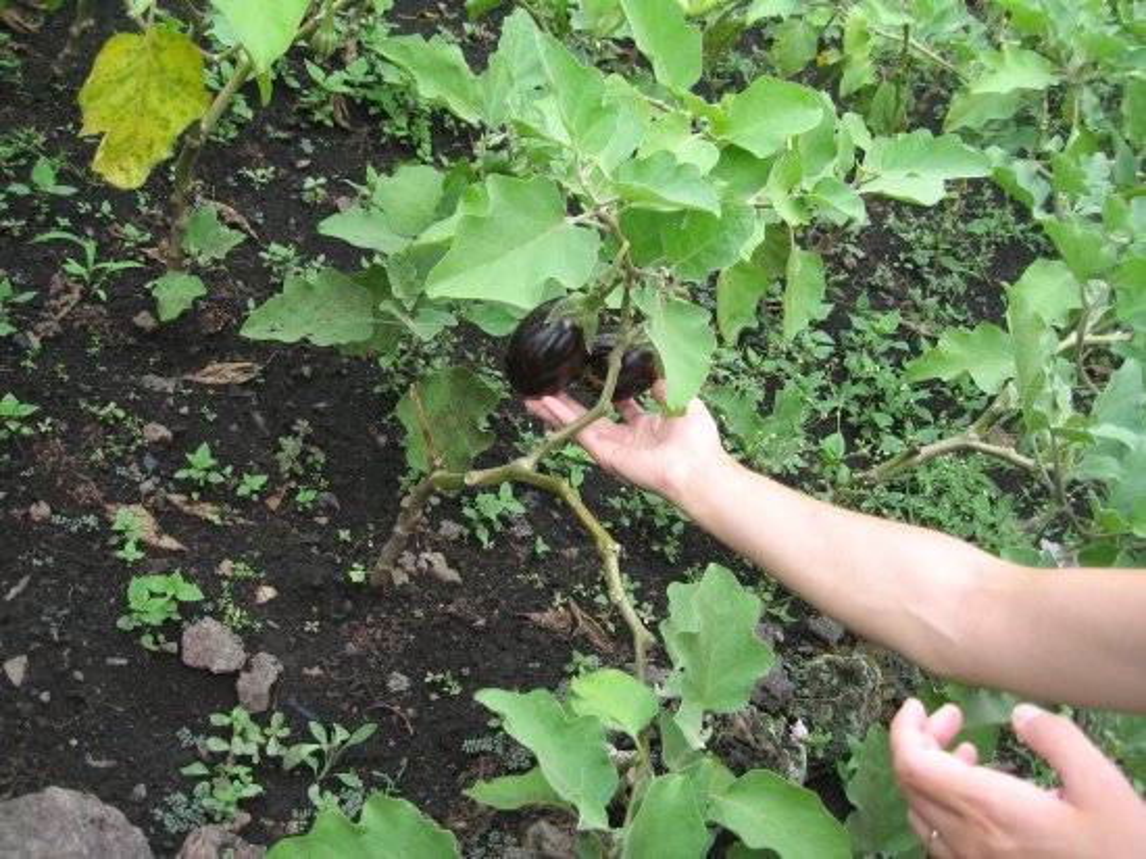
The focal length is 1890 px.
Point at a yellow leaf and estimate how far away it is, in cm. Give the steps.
Position in the image: (142, 101)
Edge pixels: (109, 180), (171, 32)
Size in pixels = sqrt((171 - 109)**2 + (180 - 32)**2) = 160 px
Physical size ~ 13.6 cm
Depth = focal length * physical size / size in pixels = 1890 * 13.6 / 160 = 160.7 cm
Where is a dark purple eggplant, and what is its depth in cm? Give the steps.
Position in the image: (544, 353)
Edge pixels: (524, 395), (561, 320)
Size in pixels = sqrt((561 - 524)**2 + (395 - 320)**2) = 84 px
Physical size ~ 7.1 cm
Depth = focal length * physical size / size in pixels = 1890 * 7.1 / 84 = 159.8 cm
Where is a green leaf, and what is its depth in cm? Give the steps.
Position in the image: (515, 247)
Edge pixels: (426, 284), (590, 230)
Size in pixels = sqrt((590 - 426)**2 + (284 - 230)**2) = 173 px
Physical size ~ 12.6 cm
Depth = focal length * physical size / size in pixels = 1890 * 12.6 / 173 = 137.7 cm
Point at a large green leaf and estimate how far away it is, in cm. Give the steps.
Position in the image: (713, 647)
Edge pixels: (694, 743), (717, 566)
Size in pixels = sqrt((717 - 694)**2 + (743 - 566)**2) = 178 px
Physical size ~ 13.6 cm
Depth = focal length * physical size / size in pixels = 1890 * 13.6 / 178 = 144.4 cm
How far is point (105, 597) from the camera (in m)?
1.688
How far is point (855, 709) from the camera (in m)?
1.880
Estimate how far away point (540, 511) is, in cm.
198.6
